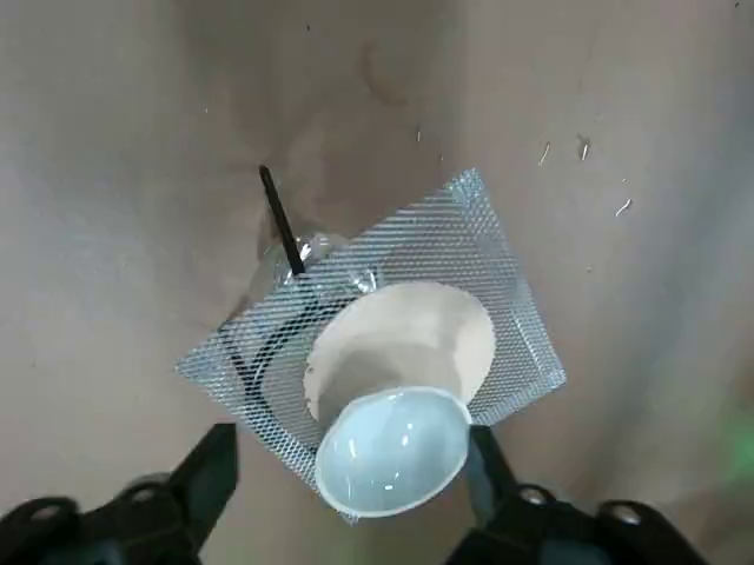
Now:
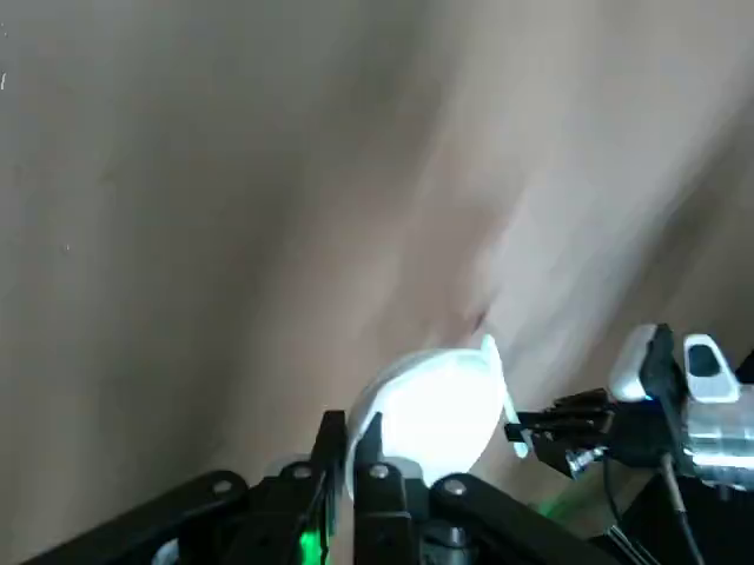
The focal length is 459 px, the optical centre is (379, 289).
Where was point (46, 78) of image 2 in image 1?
[610, 141]
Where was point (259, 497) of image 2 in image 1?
on the gripper
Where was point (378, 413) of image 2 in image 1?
moved
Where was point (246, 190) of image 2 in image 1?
[710, 192]
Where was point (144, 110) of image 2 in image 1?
[659, 146]
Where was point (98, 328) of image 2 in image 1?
[593, 327]
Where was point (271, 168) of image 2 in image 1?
[730, 169]
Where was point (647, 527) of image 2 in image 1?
out of view
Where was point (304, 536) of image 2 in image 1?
on the gripper
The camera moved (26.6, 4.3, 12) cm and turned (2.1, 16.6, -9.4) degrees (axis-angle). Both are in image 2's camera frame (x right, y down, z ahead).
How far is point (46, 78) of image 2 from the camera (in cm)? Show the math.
In image 1: (610, 141)
Lens distortion: small
Corrected for the turn = (610, 141) rotated by (-2.1, -16.6, 9.4) degrees = (477, 198)
Disparity in x = 477 − 46 = 431 px
Pixels from centre = 477 − 379 = 98 px
Depth = (focal length × move right − pixels from centre × move ahead) ÷ disparity = (459 × 26.6 − 98 × 12) ÷ 431 = (12209.4 − 1176) ÷ 431 = 11033.4 ÷ 431 = 25.6 cm
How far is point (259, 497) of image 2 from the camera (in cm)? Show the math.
In image 1: it moves with the camera, so can't triangulate
Estimated depth ≈ 10.3 cm
